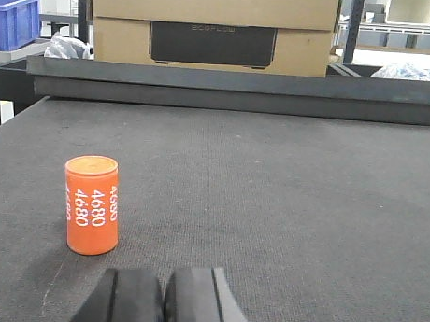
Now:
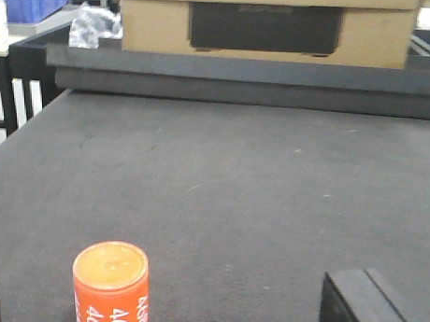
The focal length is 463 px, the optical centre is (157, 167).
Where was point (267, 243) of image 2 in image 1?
[209, 187]
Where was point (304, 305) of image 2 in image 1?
[233, 218]
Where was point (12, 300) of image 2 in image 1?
[12, 217]
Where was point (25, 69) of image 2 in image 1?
[0, 90]
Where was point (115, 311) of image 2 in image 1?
[95, 192]
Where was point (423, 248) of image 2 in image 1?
[325, 190]
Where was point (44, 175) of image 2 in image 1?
[29, 149]
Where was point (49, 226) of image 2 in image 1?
[36, 178]
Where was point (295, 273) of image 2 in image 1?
[228, 203]
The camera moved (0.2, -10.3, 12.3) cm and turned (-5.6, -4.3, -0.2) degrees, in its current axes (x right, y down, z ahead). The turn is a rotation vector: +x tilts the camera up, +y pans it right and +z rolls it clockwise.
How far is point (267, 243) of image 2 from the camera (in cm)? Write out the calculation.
In image 1: (209, 187)
Lens distortion: small
Corrected for the turn = (209, 187) rotated by (5.6, 4.3, 0.2) degrees = (245, 142)
Parallax in y = 142 − 243 = -101 px
Pixels from centre = 142 − 167 = -25 px
Depth = (focal length × move down − pixels from centre × move ahead) ÷ parallax = (463 × (-10.3) − (-25) × 12.3) ÷ (-101) = (-4768.9 − (-307.5)) ÷ (-101) = -4461.4 ÷ (-101) = 44.2 cm
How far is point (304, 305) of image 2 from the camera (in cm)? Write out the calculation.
In image 1: (233, 218)
Lens distortion: small
Corrected for the turn = (233, 218) rotated by (5.6, 4.3, 0.2) degrees = (269, 173)
Parallax in y = 173 − 305 = -132 px
Pixels from centre = 173 − 167 = 6 px
Depth = (focal length × move down − pixels from centre × move ahead) ÷ parallax = (463 × (-10.3) − 6 × 12.3) ÷ (-132) = (-4768.9 − 73.8) ÷ (-132) = -4842.7 ÷ (-132) = 36.7 cm
